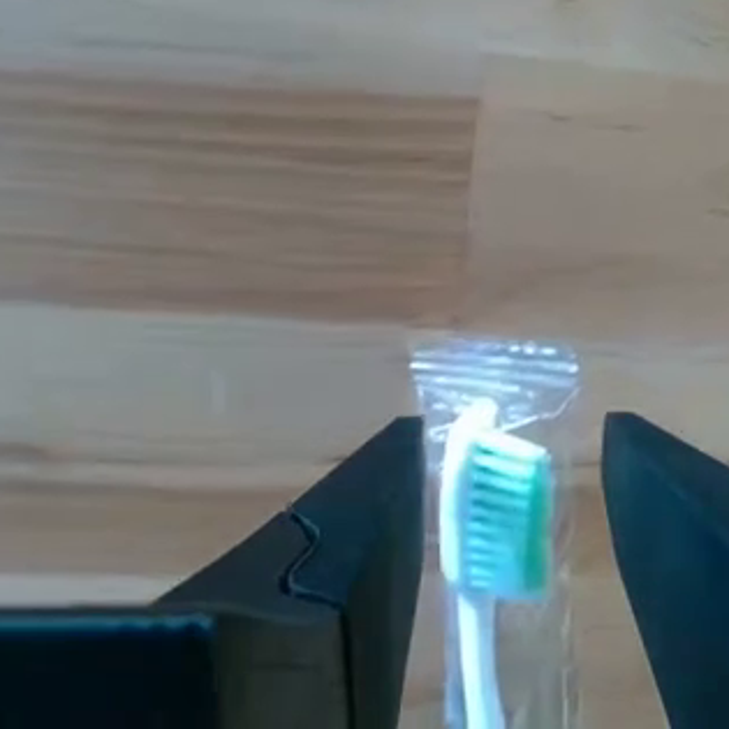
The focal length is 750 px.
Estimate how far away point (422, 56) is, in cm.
11.6
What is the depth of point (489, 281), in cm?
12.6
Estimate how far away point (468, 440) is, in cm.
12.2
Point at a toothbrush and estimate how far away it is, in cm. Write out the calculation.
Pixel: (494, 466)
Opposite edges: (443, 563), (547, 566)
Apparent size = sqrt((547 - 443)^2 + (566 - 563)^2) = 104 px
Actual size: about 1.7 cm
Depth = focal length * actual size / apparent size = 750 * 1.7 / 104 = 12.3 cm
